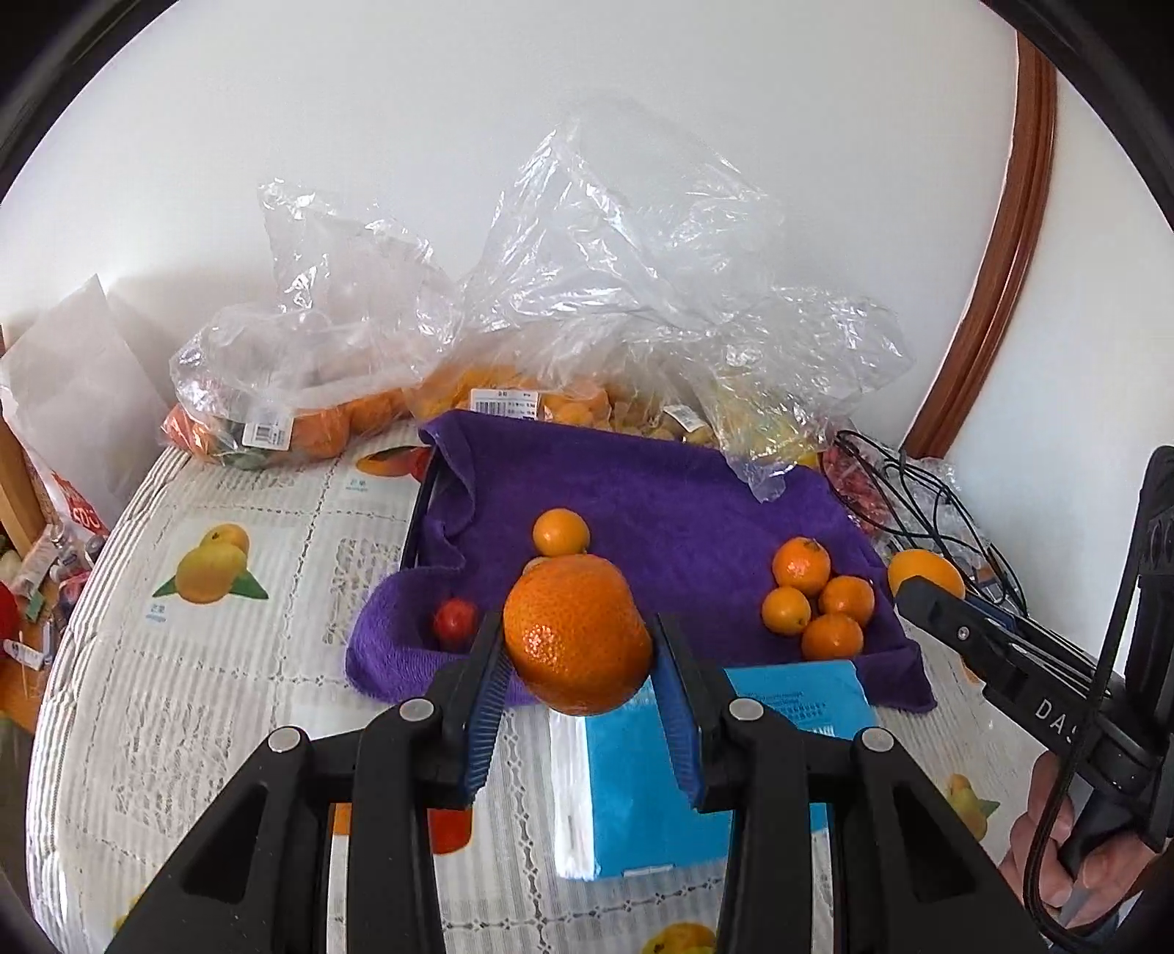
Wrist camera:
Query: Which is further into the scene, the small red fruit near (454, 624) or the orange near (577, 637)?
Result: The small red fruit
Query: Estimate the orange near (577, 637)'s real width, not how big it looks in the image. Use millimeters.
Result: ~33 millimeters
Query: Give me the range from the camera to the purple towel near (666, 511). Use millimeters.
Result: ~346 millimeters
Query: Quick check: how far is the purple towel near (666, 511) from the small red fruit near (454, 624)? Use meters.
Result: ~0.194 meters
